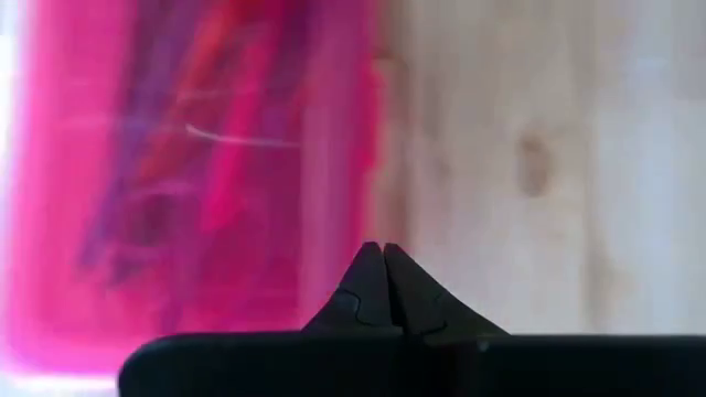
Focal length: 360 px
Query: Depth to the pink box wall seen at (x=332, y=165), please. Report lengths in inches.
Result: 7.3 inches
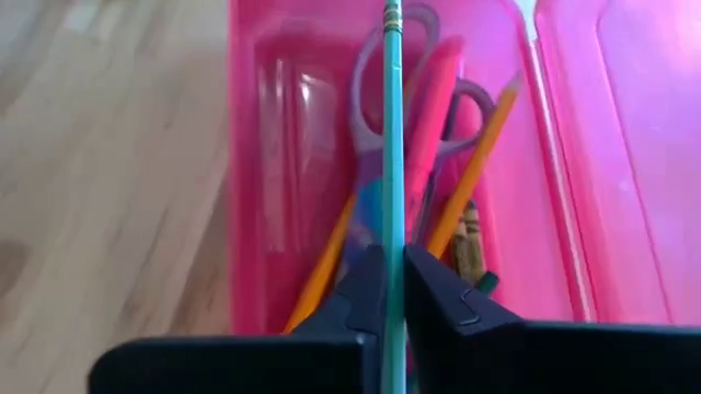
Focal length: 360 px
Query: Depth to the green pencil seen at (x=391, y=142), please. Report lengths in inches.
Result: 4.3 inches
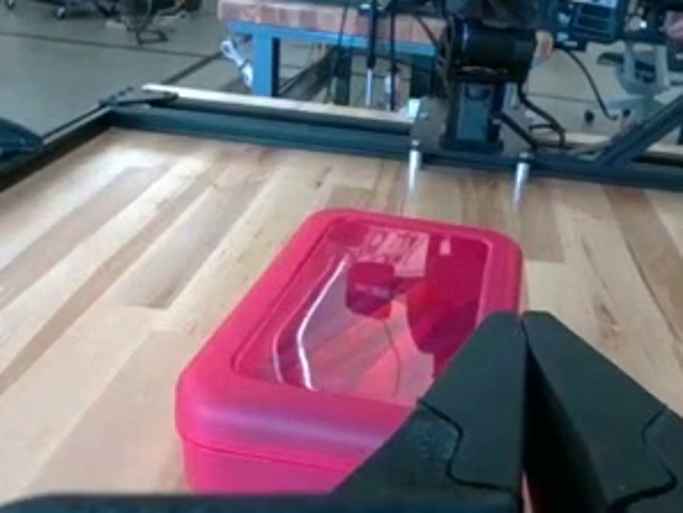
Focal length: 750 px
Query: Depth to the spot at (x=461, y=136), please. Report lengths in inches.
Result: 29.7 inches
